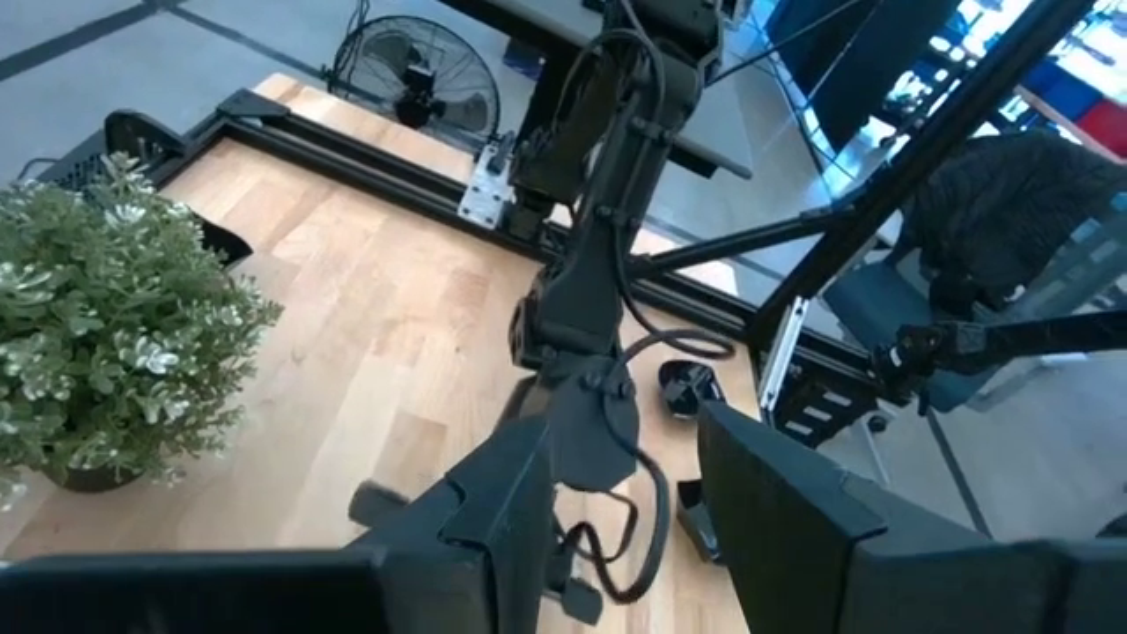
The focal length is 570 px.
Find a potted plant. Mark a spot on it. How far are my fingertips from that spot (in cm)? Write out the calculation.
Where the fingertips would meet: pixel (621, 422), depth ≈ 11.0 cm
Potted plant: pixel (131, 323), depth ≈ 28.5 cm
Ahead = object depth - fingertip depth = 28.5 - 11.0 = 17.5 cm
Right of the fingertips ≈ -23.1 cm
Down from the fingertips ≈ -1.9 cm
Straight-line distance = √(ahead² + right² + down²) = √(17.5² + (-23.1)² + (-1.9)²) = 29.0 cm
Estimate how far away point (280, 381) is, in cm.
48.6
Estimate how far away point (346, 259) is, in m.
0.607
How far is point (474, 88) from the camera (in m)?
1.791
